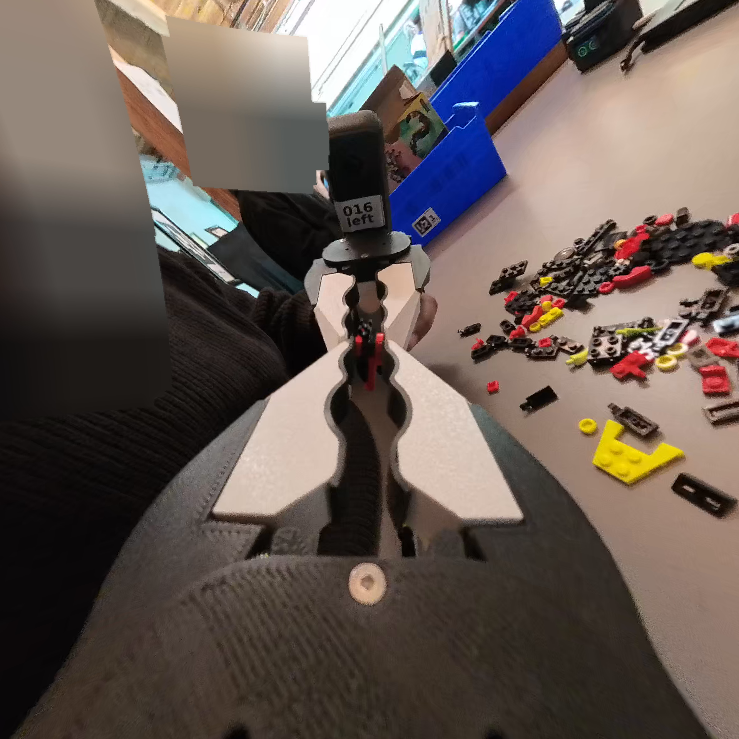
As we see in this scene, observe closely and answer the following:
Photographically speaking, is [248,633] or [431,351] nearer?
[248,633]

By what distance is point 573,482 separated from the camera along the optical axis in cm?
15.9

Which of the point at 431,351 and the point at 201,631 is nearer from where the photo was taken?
the point at 201,631

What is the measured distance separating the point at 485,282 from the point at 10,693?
40.4 cm

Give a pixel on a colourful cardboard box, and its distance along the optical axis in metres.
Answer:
(418, 130), 0.528 metres

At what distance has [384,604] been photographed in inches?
1.89

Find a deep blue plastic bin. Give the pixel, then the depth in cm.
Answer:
(452, 176), 47.0 cm

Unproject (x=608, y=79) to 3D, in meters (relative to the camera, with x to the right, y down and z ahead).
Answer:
(0.319, -0.387, 0.414)

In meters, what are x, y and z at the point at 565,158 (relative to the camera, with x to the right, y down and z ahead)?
(0.234, -0.251, 0.369)

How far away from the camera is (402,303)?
0.637 ft

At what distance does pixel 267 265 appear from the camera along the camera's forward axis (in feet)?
4.381

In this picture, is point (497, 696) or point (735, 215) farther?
point (735, 215)

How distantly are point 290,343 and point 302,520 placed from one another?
385 millimetres

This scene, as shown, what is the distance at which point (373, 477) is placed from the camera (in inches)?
10.18

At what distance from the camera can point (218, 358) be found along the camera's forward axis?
255 millimetres

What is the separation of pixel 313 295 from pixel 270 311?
258mm

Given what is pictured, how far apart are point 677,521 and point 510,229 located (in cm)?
33.0

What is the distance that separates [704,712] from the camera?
0.095 meters

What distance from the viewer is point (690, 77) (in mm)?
288
